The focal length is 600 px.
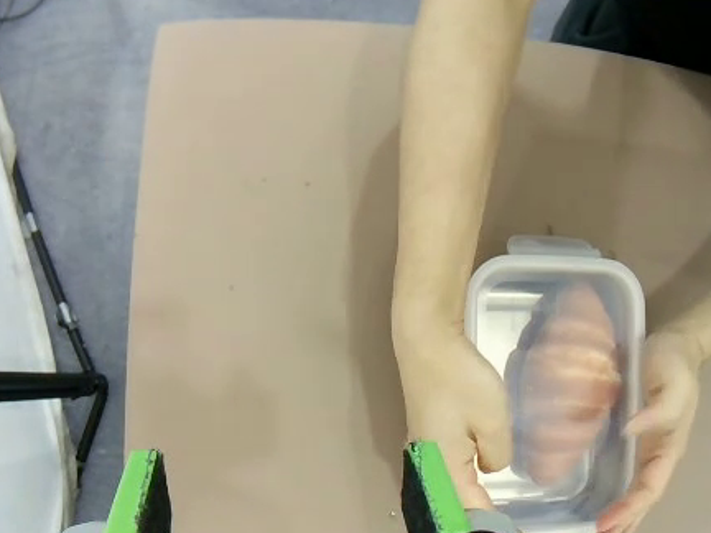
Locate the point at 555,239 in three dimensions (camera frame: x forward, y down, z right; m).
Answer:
(0.448, -0.023, 0.156)

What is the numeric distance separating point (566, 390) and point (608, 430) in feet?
0.180

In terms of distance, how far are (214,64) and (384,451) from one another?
0.328 m

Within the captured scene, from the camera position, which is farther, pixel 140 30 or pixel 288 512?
pixel 140 30

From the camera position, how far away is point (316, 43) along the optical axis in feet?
1.532

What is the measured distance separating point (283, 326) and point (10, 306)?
101.7 cm

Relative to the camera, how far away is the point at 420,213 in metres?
0.324

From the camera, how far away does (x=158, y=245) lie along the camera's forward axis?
42.8 cm

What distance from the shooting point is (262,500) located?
40.1 centimetres

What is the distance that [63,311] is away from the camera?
1.297 metres

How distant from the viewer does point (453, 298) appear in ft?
1.058

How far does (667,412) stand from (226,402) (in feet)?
0.980

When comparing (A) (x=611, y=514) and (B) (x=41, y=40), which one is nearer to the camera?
(A) (x=611, y=514)

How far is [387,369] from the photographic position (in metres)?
0.425

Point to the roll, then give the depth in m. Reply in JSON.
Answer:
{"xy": [570, 357], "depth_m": 0.364}

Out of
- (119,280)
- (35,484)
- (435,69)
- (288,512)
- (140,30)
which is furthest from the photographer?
(140,30)

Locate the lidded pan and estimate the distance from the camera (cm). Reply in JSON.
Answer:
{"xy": [501, 301], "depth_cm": 42.3}

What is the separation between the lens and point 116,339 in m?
1.339

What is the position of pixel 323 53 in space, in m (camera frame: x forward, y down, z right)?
(0.466, -0.174, -0.024)
